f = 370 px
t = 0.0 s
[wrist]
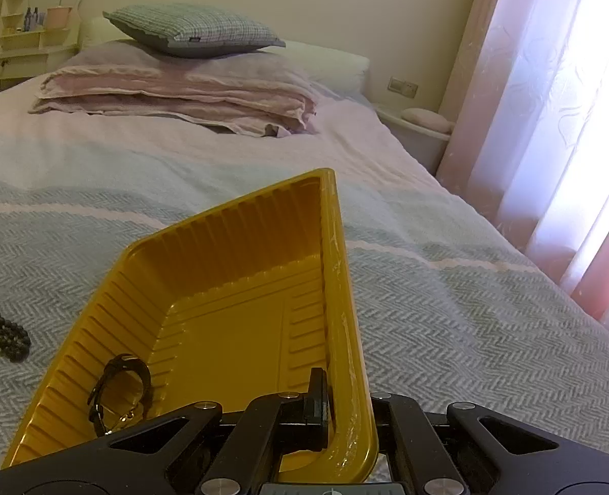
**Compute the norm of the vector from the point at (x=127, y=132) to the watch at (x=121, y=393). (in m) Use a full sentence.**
From the point at (x=127, y=132) to the watch at (x=121, y=393) it is 0.67 metres.

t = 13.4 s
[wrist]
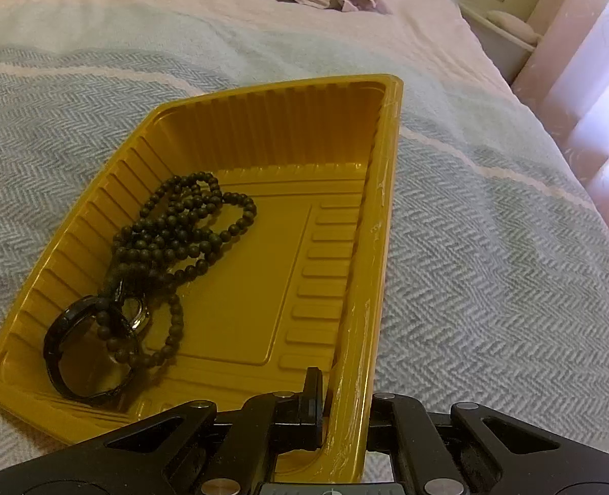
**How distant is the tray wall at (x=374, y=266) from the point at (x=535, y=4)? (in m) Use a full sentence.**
Going straight from the point at (x=535, y=4) to the tray wall at (x=374, y=266) covers 2.21 metres.

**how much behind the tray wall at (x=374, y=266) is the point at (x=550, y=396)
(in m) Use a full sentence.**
The point at (x=550, y=396) is farther from the camera than the tray wall at (x=374, y=266) by 0.10 metres.

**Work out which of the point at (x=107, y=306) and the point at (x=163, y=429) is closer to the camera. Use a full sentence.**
Checking the point at (x=107, y=306) against the point at (x=163, y=429), the one with less depth is the point at (x=163, y=429).

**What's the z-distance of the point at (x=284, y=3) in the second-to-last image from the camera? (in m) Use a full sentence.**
The point at (x=284, y=3) in the second-to-last image has a depth from the camera of 1.70 metres.

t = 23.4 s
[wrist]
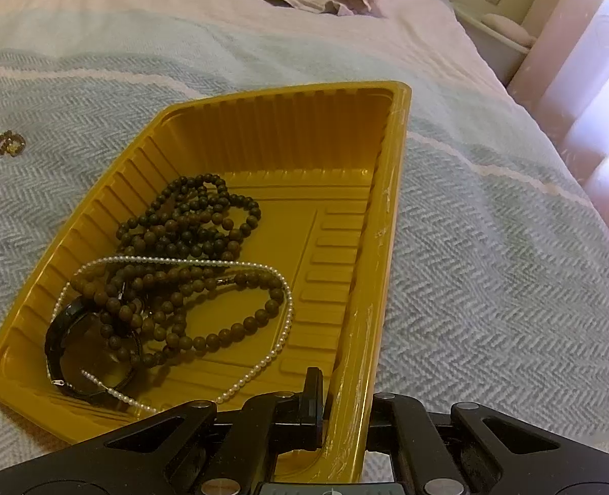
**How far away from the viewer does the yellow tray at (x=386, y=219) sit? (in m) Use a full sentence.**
Seen from the camera, the yellow tray at (x=386, y=219) lies at a depth of 0.15 metres.

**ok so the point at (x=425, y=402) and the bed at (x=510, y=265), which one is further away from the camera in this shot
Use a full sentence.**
Ranking the point at (x=425, y=402) and the bed at (x=510, y=265) by depth, the farther comes out as the bed at (x=510, y=265).

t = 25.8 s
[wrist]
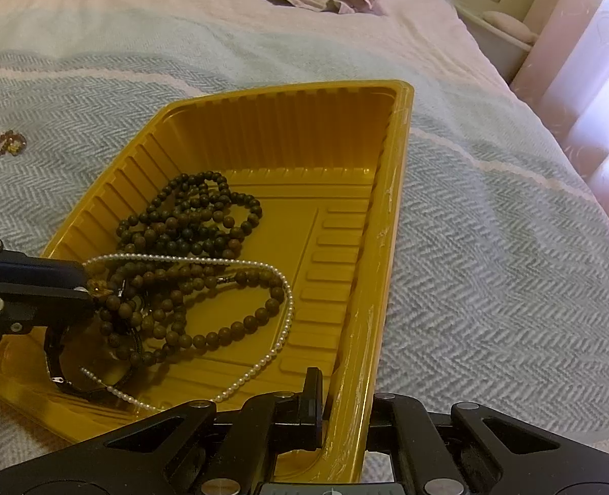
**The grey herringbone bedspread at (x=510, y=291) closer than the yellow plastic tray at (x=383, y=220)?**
No

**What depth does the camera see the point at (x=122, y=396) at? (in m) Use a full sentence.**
The estimated depth of the point at (x=122, y=396) from the camera is 0.17 metres.

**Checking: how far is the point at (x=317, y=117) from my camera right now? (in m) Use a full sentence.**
The range from the camera to the point at (x=317, y=117) is 0.27 metres.

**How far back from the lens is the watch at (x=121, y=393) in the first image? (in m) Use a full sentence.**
The distance from the camera to the watch at (x=121, y=393) in the first image is 0.20 metres.

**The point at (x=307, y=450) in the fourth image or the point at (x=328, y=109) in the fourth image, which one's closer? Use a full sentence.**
Between the point at (x=328, y=109) in the fourth image and the point at (x=307, y=450) in the fourth image, the one that comes first in depth is the point at (x=307, y=450) in the fourth image.

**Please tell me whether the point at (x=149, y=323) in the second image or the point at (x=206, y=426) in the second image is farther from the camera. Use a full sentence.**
Out of the point at (x=149, y=323) in the second image and the point at (x=206, y=426) in the second image, the one further from the camera is the point at (x=149, y=323) in the second image.

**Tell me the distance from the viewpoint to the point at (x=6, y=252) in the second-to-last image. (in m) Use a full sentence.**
Seen from the camera, the point at (x=6, y=252) in the second-to-last image lies at a depth of 0.23 metres.

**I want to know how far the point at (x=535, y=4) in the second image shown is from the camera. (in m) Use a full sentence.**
From the lens, the point at (x=535, y=4) in the second image shown is about 1.44 metres away.

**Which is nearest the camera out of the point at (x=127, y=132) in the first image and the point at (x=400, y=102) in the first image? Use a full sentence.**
Of the two, the point at (x=127, y=132) in the first image and the point at (x=400, y=102) in the first image, the one nearest the camera is the point at (x=127, y=132) in the first image.

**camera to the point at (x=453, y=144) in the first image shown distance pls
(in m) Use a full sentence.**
Measured from the camera, the point at (x=453, y=144) in the first image shown is 1.72 metres away.

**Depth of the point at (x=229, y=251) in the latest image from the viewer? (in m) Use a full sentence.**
The point at (x=229, y=251) in the latest image has a depth from the camera of 0.24 metres.

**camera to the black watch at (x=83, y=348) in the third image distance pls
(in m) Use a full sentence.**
The black watch at (x=83, y=348) in the third image sits 0.19 metres from the camera.

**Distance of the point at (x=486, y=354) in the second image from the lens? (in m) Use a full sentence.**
Looking through the camera, the point at (x=486, y=354) in the second image is about 0.24 metres away.

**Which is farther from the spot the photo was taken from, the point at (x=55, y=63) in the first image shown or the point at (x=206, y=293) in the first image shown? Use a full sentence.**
From the camera's viewpoint, the farther of the point at (x=55, y=63) in the first image shown and the point at (x=206, y=293) in the first image shown is the point at (x=55, y=63) in the first image shown.

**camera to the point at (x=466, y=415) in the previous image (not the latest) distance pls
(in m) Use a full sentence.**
The point at (x=466, y=415) in the previous image (not the latest) is at a depth of 0.07 metres.

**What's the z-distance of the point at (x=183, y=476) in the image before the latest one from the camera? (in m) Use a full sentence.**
The point at (x=183, y=476) in the image before the latest one lies at roughly 0.06 metres from the camera.

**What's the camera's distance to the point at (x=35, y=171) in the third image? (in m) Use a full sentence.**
The range from the camera to the point at (x=35, y=171) in the third image is 0.28 metres.

